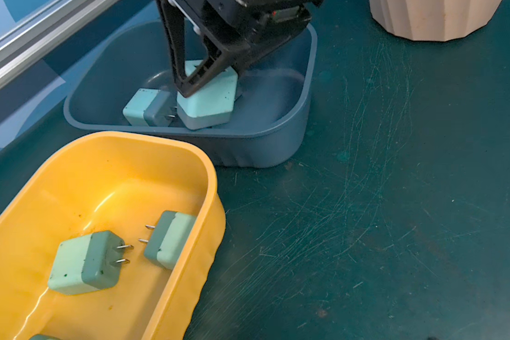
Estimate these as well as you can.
### The gripper must shift which way to line up with the yellow bin at (196,281), left or right?
(A) left (B) right
A

### Need the left-right offset of the blue bin at (258,146) wrt the fingertips.
(A) right: 3.5 centimeters (B) left: 3.5 centimeters
B

